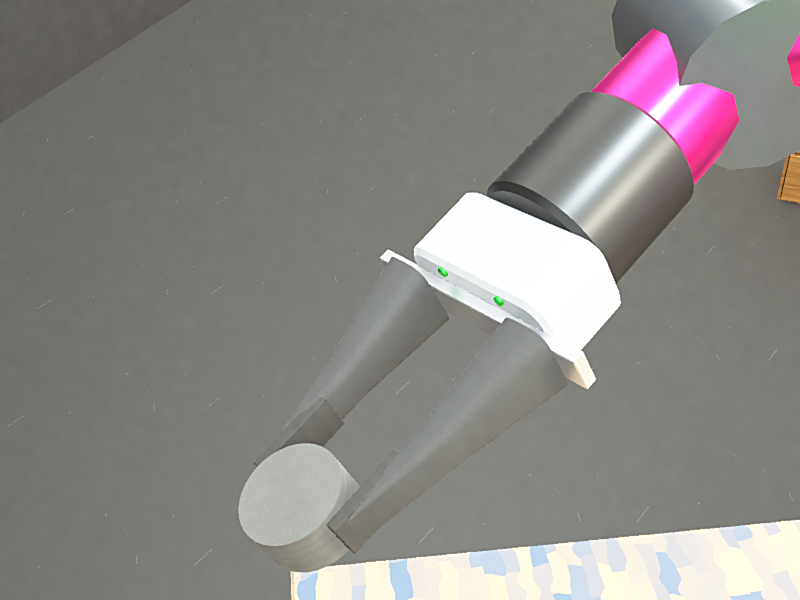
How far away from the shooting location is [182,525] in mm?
1778

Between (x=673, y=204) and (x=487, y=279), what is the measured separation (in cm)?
8.9

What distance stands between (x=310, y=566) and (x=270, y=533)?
0.071 feet

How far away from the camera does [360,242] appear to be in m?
2.42

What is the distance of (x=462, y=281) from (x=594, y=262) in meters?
0.06

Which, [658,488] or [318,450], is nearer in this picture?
[318,450]

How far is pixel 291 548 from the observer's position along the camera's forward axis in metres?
0.41

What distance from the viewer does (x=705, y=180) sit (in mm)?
2597

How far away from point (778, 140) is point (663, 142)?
69 mm

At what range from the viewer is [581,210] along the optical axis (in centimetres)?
43.5

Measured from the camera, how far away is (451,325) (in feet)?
7.15

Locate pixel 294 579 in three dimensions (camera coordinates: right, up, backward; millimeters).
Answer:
(-58, -154, -596)

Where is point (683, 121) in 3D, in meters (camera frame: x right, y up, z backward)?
(0.119, 0.075, -0.454)

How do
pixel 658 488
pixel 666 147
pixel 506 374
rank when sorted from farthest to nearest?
pixel 658 488 > pixel 666 147 > pixel 506 374

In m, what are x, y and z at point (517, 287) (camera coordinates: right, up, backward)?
(0.046, 0.005, -0.426)

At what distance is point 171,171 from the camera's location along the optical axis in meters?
2.69

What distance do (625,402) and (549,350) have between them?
162.1cm

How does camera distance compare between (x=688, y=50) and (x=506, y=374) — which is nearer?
(x=506, y=374)

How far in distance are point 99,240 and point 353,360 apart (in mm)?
2113

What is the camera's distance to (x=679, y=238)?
7.890 ft

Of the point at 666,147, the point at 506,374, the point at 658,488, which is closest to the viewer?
the point at 506,374

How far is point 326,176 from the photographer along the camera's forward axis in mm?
2654
